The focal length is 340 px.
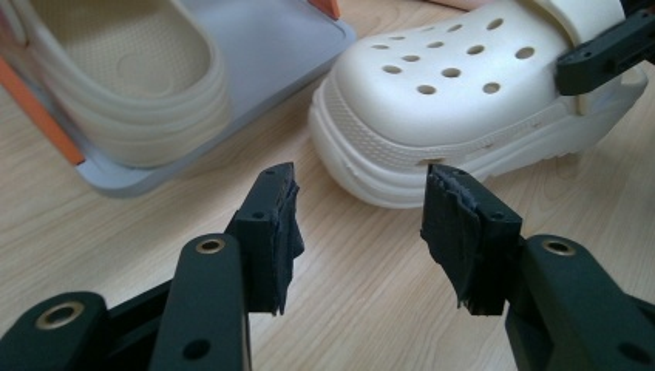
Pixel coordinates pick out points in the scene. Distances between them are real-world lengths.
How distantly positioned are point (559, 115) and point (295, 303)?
186mm

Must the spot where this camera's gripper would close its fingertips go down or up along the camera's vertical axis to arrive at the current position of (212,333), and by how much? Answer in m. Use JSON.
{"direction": "down", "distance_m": 0.021}

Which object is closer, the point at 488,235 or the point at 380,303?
the point at 488,235

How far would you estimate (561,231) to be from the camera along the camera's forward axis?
24.8 cm

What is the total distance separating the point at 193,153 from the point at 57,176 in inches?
3.05

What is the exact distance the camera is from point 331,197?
0.23m

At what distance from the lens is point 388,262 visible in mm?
209

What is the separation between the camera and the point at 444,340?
191 millimetres

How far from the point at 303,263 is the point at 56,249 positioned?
0.434 ft

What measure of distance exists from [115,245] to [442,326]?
19.1cm

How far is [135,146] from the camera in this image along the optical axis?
0.579 feet

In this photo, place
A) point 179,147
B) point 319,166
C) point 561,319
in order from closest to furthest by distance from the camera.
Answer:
point 561,319 < point 179,147 < point 319,166

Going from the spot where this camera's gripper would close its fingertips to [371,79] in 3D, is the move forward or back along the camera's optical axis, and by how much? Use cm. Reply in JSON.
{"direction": "forward", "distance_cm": 4.6}

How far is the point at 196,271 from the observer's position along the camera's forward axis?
0.215 feet

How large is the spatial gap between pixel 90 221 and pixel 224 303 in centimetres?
17.4

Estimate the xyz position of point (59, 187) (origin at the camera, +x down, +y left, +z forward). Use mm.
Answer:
(1, 156, 193)

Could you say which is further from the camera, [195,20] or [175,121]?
[195,20]

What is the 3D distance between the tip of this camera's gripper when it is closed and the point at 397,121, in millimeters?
58

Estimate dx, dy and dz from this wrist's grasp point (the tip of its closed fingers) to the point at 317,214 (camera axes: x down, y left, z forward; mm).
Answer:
(16, 16, 105)

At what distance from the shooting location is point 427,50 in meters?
0.18

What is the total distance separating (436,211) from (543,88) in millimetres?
117

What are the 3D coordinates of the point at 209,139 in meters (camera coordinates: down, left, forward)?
(-0.028, 0.071, 0.202)

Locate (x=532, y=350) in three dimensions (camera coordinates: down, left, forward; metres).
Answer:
(0.033, -0.041, 0.066)

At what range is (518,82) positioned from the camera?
6.53 inches

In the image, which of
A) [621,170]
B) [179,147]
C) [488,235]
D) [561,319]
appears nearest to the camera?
[561,319]

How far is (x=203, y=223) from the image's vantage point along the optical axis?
0.652 ft
